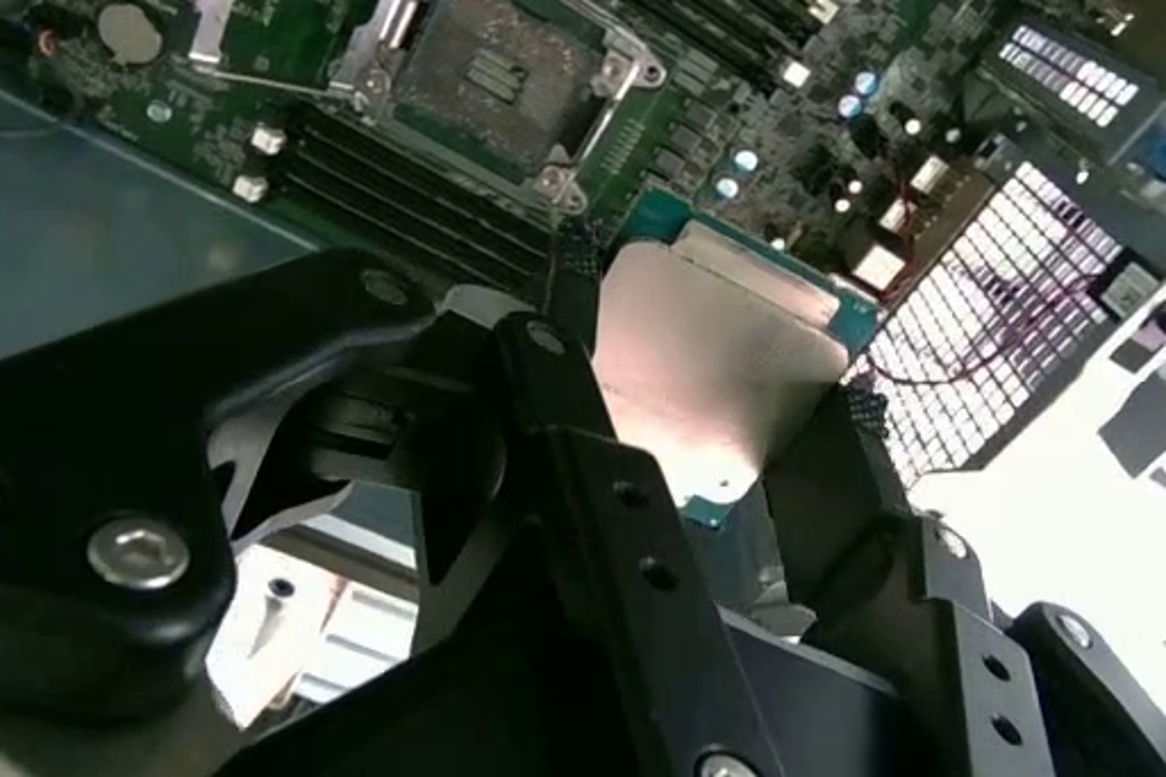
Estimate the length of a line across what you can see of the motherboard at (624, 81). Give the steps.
Actual span ≈ 32.3 cm
Opposite edges: (67, 81), (976, 81)
Span in the image = 976 − 67 = 909 px
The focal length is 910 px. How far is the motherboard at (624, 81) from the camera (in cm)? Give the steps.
Depth = focal length × actual span ÷ span in the image = 910 × 32.3 ÷ 909 = 32.3 cm
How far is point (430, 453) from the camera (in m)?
0.107
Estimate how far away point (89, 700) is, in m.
0.060
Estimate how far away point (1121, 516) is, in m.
0.467
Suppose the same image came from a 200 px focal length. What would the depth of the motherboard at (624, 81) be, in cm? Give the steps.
Depth = focal length × actual span ÷ span in the image = 200 × 32.3 ÷ 909 = 7.1 cm
